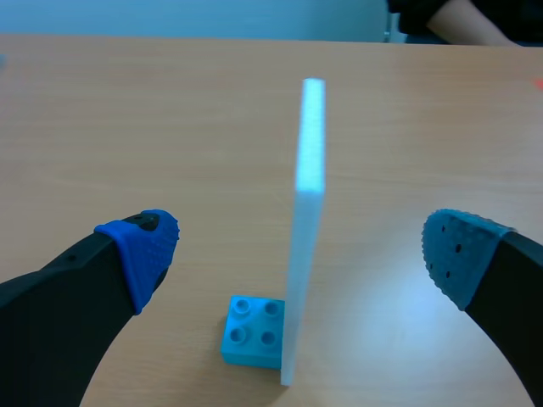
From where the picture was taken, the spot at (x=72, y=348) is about 2.9 inches away.
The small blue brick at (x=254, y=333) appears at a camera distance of 6.6 inches.
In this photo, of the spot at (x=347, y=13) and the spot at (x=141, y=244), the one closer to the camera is the spot at (x=141, y=244).
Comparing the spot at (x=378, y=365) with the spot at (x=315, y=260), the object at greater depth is the spot at (x=315, y=260).
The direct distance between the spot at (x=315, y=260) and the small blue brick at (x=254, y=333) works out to 2.9 inches.
